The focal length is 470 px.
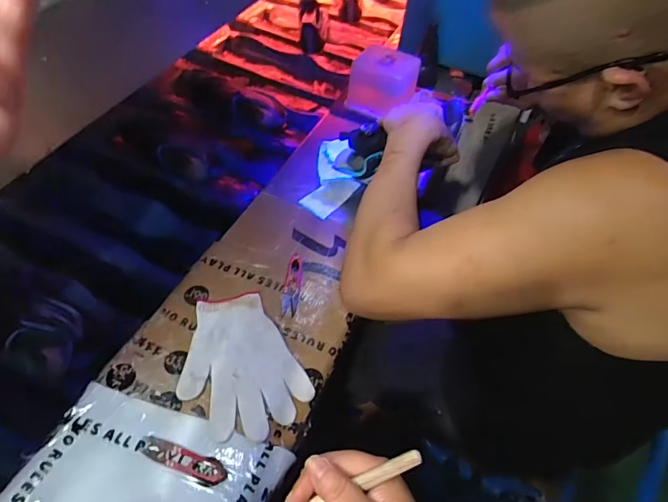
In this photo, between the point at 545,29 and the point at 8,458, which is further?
the point at 8,458

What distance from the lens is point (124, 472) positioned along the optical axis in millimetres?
513

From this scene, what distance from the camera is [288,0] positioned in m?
1.383

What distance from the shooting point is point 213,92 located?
3.591 feet

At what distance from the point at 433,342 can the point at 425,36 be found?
0.662 meters

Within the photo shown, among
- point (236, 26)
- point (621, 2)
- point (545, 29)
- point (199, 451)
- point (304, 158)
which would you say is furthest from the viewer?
point (236, 26)

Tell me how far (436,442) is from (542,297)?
1.465ft

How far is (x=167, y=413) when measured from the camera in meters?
0.557

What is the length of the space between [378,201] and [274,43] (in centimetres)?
99.9

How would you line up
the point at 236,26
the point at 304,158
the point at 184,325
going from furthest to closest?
the point at 236,26, the point at 304,158, the point at 184,325

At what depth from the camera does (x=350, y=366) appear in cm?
85.5

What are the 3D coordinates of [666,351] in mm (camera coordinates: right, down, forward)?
(315, 95, 446)

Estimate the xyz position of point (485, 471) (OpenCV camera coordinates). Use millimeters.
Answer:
(250, 363, 775)

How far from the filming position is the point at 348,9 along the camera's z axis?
1.260 meters

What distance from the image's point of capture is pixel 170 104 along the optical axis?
1.027 metres

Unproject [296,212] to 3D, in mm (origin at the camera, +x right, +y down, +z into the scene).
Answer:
(-63, -64, 782)

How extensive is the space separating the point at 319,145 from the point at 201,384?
497 millimetres

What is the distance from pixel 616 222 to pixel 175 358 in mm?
521

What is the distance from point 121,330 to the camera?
65.7 cm

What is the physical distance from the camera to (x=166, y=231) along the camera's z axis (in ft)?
2.428

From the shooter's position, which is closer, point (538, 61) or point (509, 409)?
point (538, 61)

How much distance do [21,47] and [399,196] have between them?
39.9 cm

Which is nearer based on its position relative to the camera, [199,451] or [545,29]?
[545,29]
